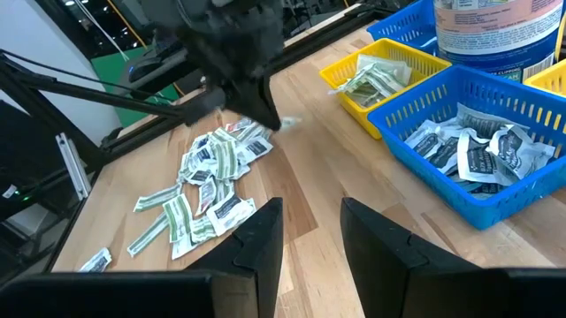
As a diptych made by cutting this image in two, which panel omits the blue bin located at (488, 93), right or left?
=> left
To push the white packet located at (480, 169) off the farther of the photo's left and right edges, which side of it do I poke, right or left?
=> right
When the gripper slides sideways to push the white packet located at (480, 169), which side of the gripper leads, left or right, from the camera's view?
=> right
